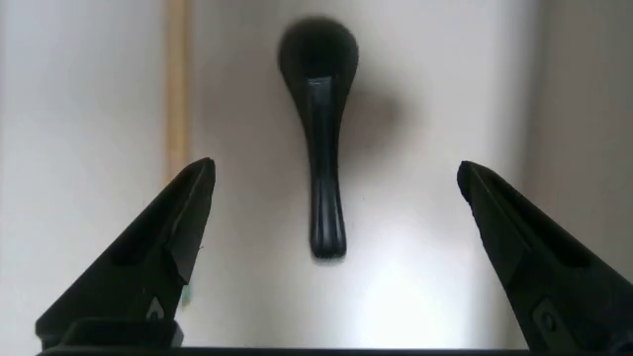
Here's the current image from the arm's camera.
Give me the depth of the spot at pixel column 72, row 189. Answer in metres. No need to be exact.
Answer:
Estimated at 0.21 metres.
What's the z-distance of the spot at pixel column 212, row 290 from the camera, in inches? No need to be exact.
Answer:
Around 9 inches.
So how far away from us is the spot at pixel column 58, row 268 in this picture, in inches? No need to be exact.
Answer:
Close to 8 inches.
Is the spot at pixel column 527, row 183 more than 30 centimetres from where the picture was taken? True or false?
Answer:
False.
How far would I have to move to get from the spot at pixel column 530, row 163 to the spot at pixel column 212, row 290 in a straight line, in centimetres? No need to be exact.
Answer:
I'd say 23 centimetres.
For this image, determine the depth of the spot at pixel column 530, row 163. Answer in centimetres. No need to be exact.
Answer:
I'd say 20 centimetres.
